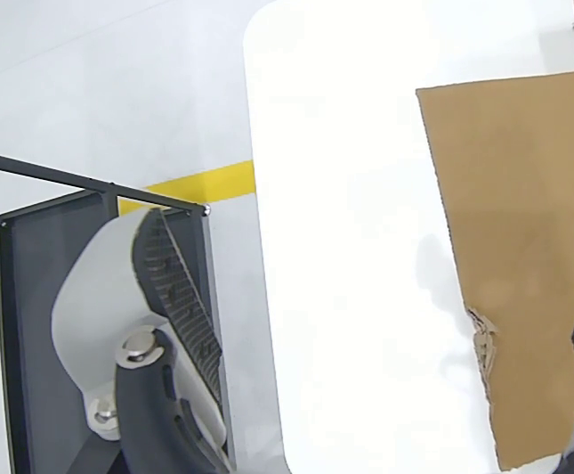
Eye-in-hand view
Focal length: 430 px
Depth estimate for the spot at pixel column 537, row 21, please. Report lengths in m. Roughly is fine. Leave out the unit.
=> 0.41
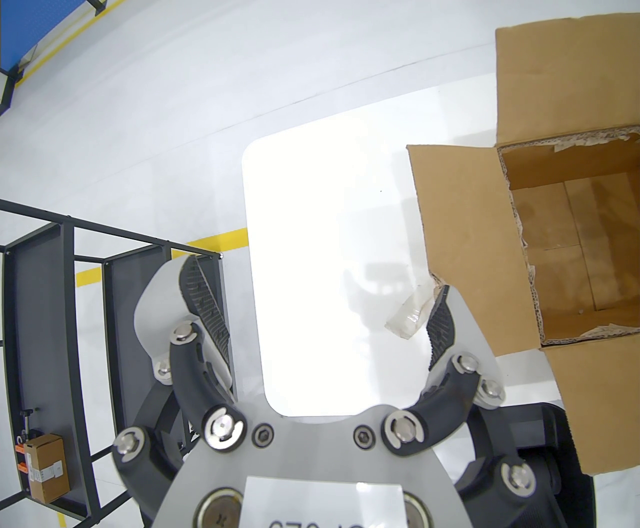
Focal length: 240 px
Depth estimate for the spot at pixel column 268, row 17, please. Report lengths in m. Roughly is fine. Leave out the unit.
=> 1.35
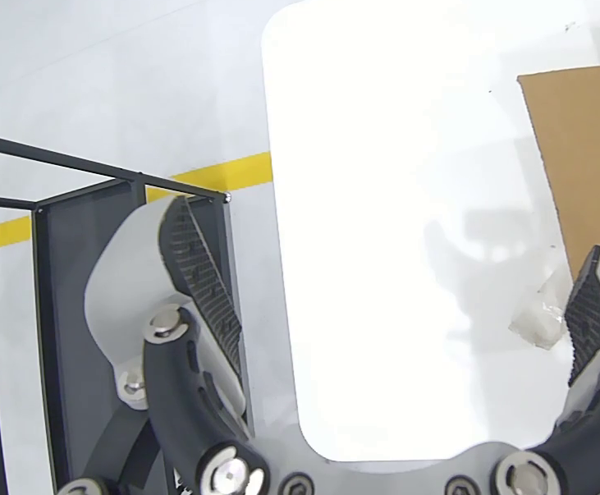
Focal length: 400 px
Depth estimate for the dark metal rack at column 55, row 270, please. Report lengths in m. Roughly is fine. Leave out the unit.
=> 1.15
